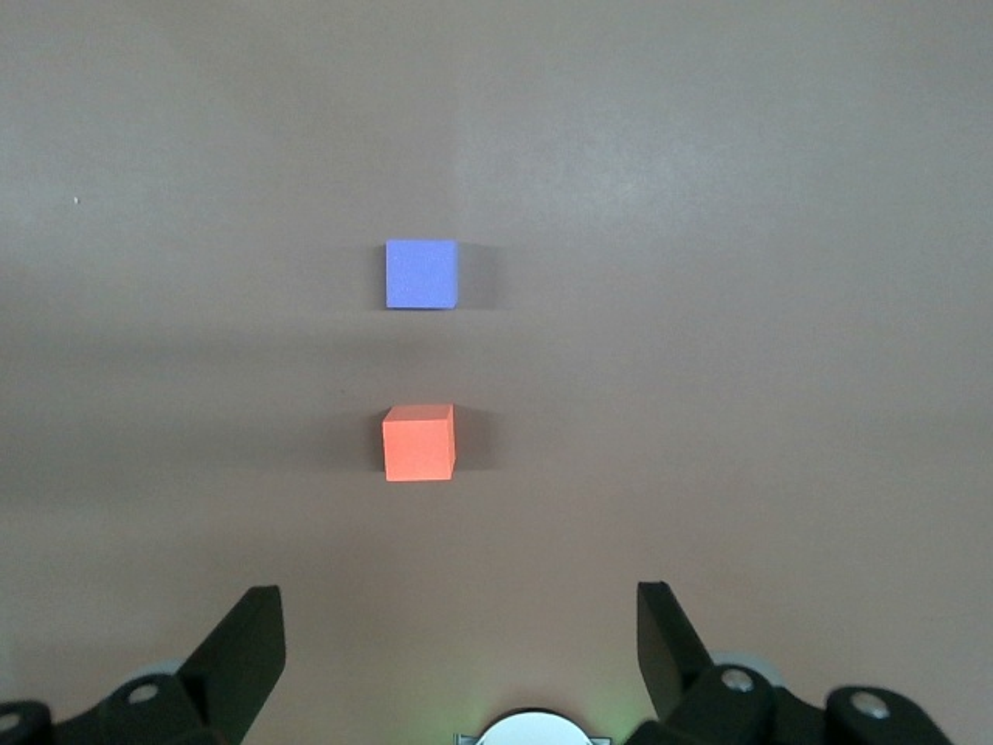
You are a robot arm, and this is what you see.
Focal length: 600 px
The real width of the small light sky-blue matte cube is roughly six centimetres.
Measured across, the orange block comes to seven centimetres.
